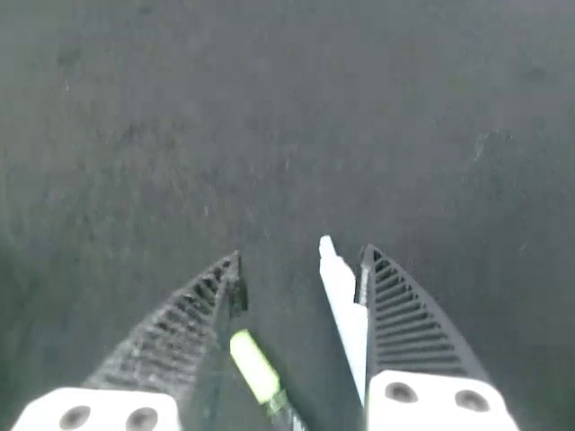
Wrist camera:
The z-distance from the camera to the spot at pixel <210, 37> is 241 millimetres.
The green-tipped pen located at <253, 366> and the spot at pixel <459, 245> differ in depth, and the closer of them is the green-tipped pen located at <253, 366>.
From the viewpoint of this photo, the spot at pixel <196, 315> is 104 millimetres away.
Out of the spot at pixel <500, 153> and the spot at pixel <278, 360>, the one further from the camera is the spot at pixel <500, 153>.
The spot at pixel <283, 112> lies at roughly 225 millimetres from the camera.
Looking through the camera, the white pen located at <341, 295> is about 181 millimetres away.
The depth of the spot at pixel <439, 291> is 193 millimetres.
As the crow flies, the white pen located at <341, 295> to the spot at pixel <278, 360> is 40 millimetres.
